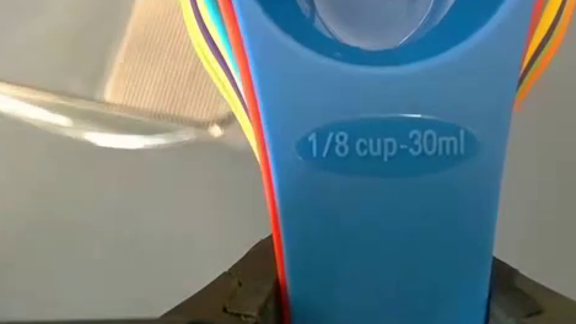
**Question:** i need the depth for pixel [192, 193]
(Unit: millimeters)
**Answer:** The camera is 282 millimeters from pixel [192, 193].

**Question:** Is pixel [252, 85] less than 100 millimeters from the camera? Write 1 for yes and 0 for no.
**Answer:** 1

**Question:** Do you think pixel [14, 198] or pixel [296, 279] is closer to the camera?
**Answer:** Pixel [296, 279] is nearer.

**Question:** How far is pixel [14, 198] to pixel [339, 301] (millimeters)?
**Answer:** I get 303 millimeters.

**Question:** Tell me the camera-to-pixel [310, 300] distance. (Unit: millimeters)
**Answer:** Around 72 millimeters.

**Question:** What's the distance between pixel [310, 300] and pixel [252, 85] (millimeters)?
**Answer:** ~40 millimeters

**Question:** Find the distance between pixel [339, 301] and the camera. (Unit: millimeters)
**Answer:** It's roughly 72 millimeters from the lens.

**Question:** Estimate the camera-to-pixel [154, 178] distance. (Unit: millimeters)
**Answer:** Around 287 millimeters.

